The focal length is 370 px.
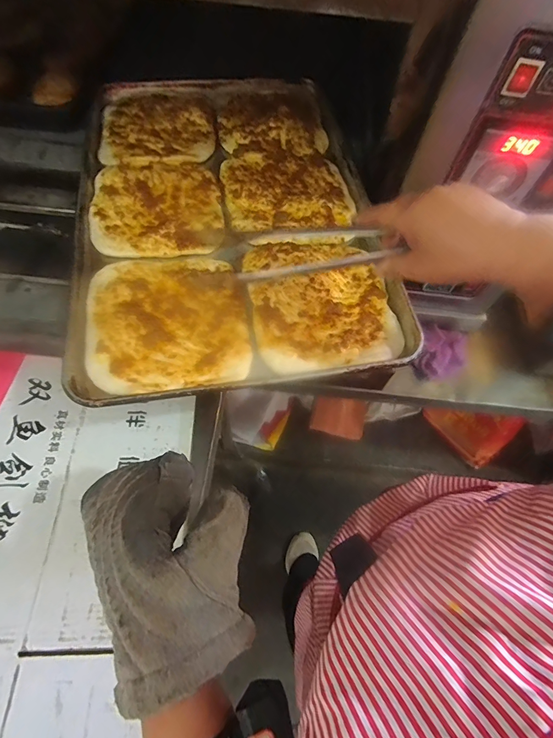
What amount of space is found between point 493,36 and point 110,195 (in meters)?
0.49

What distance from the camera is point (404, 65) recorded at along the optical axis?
1.414 ft

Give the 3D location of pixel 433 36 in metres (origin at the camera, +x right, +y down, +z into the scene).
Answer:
(0.161, -0.340, 0.378)

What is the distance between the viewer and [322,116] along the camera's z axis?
0.65m

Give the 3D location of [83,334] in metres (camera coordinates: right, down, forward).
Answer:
(-0.220, -0.040, 0.423)

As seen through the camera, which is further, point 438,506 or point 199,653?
point 438,506

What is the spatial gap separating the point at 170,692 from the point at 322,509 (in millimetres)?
1071

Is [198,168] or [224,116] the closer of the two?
[198,168]

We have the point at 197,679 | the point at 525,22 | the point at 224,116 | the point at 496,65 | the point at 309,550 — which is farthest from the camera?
the point at 309,550

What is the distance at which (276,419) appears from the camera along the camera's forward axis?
1191 mm

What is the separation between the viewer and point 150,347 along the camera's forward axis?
42.2 cm

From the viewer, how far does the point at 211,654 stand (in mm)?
242

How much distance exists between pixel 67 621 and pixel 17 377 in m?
0.34

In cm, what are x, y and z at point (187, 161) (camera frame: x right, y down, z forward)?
(-13.8, -32.2, 57.4)

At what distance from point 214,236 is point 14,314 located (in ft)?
0.88

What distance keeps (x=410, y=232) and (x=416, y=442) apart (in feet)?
3.29

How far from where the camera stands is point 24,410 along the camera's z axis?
1.753ft

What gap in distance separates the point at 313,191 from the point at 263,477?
85.2 cm

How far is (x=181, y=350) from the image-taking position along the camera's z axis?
425 millimetres

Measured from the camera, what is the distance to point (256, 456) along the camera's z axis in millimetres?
1183

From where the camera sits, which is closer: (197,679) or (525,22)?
(197,679)

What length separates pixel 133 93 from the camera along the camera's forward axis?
2.132 feet

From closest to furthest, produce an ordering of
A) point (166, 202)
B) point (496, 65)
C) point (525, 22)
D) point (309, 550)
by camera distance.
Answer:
point (525, 22)
point (496, 65)
point (166, 202)
point (309, 550)
